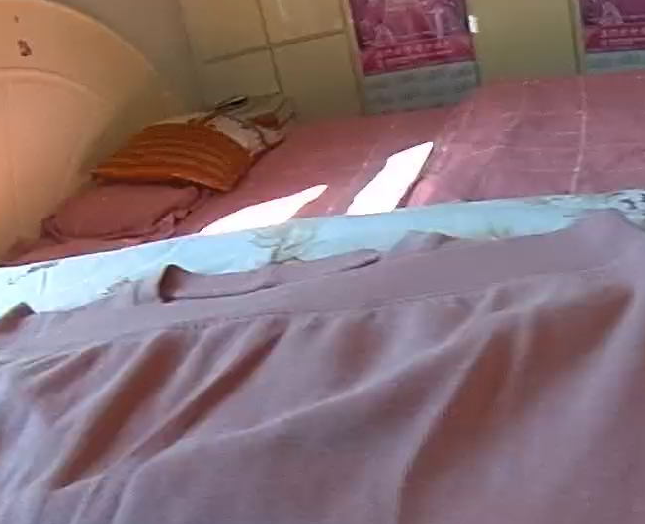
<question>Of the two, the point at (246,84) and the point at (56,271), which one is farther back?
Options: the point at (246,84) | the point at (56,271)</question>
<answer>the point at (246,84)</answer>
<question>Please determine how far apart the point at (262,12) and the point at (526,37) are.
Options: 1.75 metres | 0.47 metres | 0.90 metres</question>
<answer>0.90 metres</answer>
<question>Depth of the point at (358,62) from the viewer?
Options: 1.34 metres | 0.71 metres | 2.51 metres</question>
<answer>2.51 metres</answer>
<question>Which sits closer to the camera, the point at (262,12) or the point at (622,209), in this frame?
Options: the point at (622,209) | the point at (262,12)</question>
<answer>the point at (622,209)</answer>
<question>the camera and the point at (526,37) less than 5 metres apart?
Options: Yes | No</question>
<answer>Yes</answer>
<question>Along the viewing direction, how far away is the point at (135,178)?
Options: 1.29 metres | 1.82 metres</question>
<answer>1.82 metres</answer>
